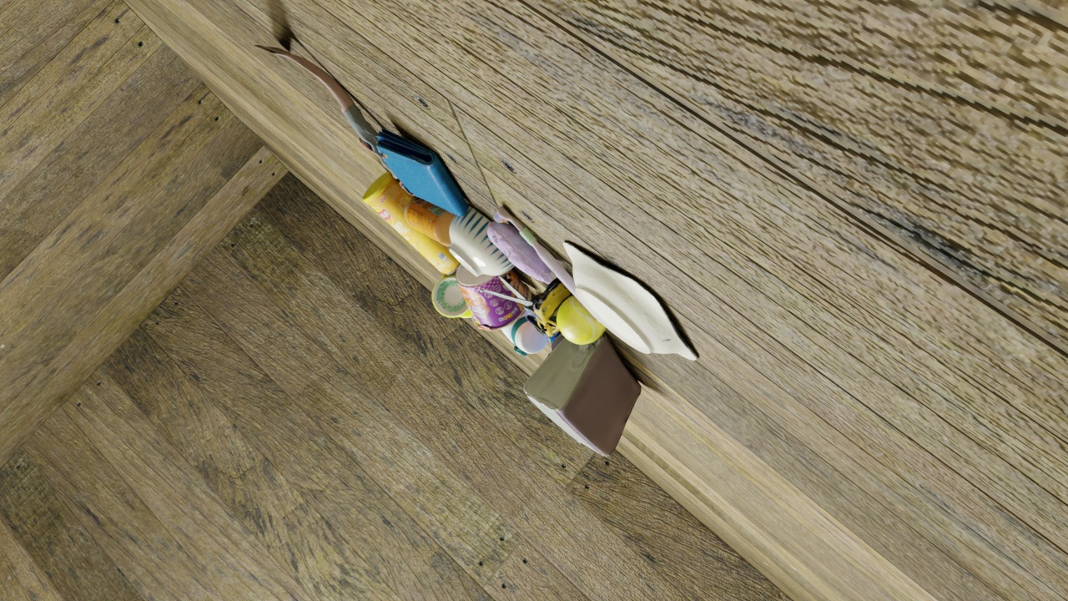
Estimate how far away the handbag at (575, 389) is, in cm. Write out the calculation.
Endpoints: (534, 371), (619, 439)
Actual span ≈ 17.3 cm
Apparent span = √((619 − 534)² + (439 − 371)²) = 109 px
Focal length ≈ 770 px
Depth = focal length × actual span ÷ apparent span = 770 × 17.3 ÷ 109 = 122.2 cm
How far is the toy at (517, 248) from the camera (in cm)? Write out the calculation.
Endpoints: (490, 221), (549, 283)
Actual span ≈ 11.0 cm
Apparent span = √((549 − 490)² + (283 − 221)²) = 86 px
Depth = focal length × actual span ÷ apparent span = 770 × 11.0 ÷ 86 = 98.5 cm
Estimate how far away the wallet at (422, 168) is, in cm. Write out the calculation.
Endpoints: (380, 131), (464, 215)
Actual span ≈ 16.3 cm
Apparent span = √((464 − 380)² + (215 − 131)²) = 119 px
Depth = focal length × actual span ÷ apparent span = 770 × 16.3 ÷ 119 = 105.5 cm
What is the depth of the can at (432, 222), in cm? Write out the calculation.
Endpoints: (405, 207), (449, 231)
Actual span ≈ 8.1 cm
Apparent span = √((449 − 405)² + (231 − 207)²) = 50 px
Depth = focal length × actual span ÷ apparent span = 770 × 8.1 ÷ 50 = 124.7 cm
